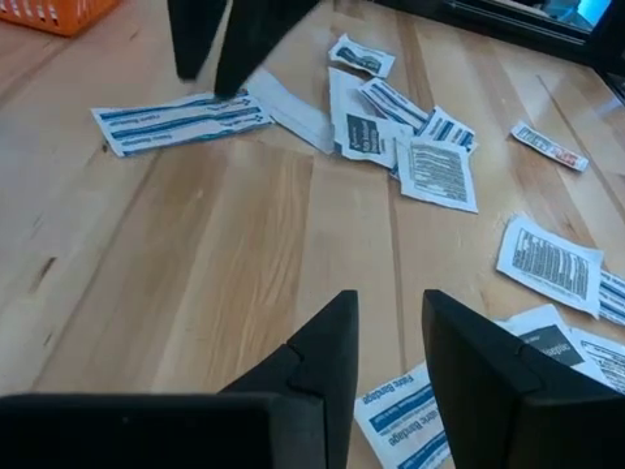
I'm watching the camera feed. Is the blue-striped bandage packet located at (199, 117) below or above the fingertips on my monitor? The blue-striped bandage packet located at (199, 117) appears above the fingertips in the image.
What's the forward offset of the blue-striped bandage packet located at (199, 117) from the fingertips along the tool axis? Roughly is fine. The blue-striped bandage packet located at (199, 117): 0.15 m.
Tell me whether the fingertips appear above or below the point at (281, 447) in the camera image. In the camera image, the fingertips are above the point at (281, 447).
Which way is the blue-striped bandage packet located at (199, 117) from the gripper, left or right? The answer is left.
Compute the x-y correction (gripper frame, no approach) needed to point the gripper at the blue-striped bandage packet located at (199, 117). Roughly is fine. Move the gripper 0.10 m to the left and 0.04 m up.
